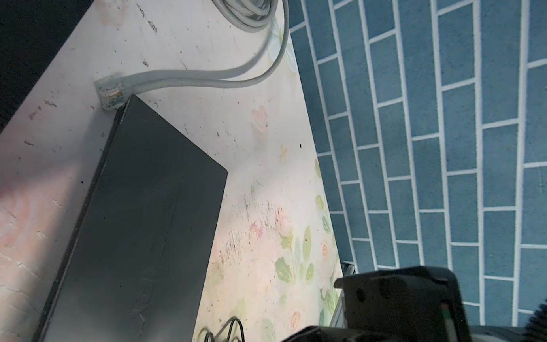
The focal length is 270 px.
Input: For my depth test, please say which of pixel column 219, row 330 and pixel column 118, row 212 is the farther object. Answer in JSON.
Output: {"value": "pixel column 219, row 330"}
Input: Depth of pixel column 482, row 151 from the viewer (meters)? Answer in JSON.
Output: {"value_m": 0.480}
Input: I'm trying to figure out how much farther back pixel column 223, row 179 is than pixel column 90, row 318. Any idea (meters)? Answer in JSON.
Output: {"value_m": 0.112}
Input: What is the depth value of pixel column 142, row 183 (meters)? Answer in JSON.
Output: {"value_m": 0.164}
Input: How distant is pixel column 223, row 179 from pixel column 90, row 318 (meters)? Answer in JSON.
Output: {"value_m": 0.142}
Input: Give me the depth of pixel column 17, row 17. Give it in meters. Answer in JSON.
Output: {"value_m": 0.115}
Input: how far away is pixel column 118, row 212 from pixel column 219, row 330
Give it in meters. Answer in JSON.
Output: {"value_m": 0.160}
